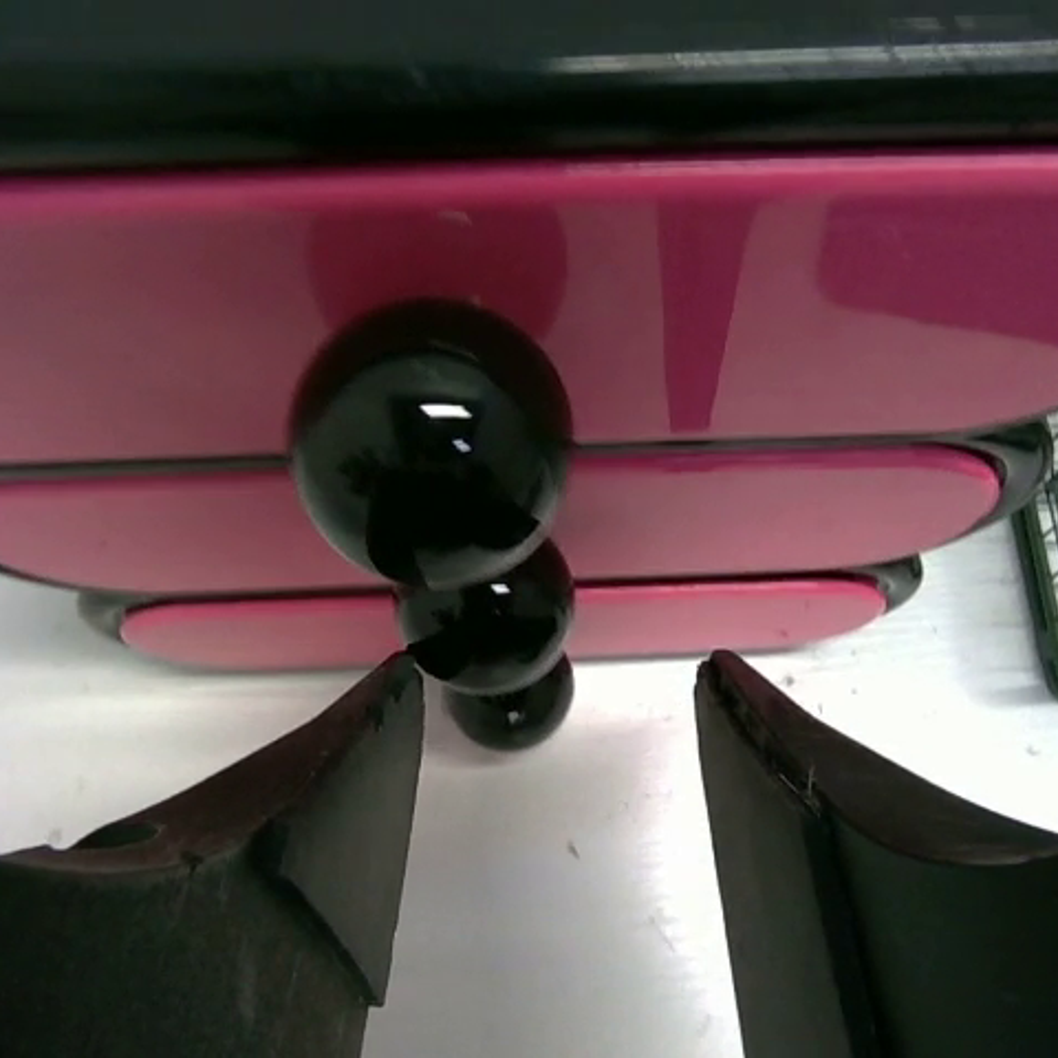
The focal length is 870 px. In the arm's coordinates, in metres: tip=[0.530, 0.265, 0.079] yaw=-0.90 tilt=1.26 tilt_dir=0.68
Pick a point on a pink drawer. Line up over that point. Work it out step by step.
Pink drawer: pixel (750, 512)
Going straight down, the gripper lands at: (556, 671)
Error right in the image ≈ 0.033 m
Error up in the image ≈ 0.024 m
Image right, in the arm's axes = (cos(yaw), sin(yaw)) = (cos(-0.90), sin(-0.90)) = (0.622, -0.783)
Image up, in the arm's axes = (-sin(yaw), cos(yaw)) = (0.783, 0.622)
Move = error right × image right + error up × image up = 0.033 × (0.622, -0.783) + 0.024 × (0.783, 0.622) = (0.039, -0.011) m
Goal = tip + move = (0.530, 0.265) + (0.039, -0.011) = (0.569, 0.254) m
Length of the move = √(0.039² + (-0.011)²) = 0.041 m
Already lined up (within 0.02 m)? 0.041 ≥ 0.02, so no
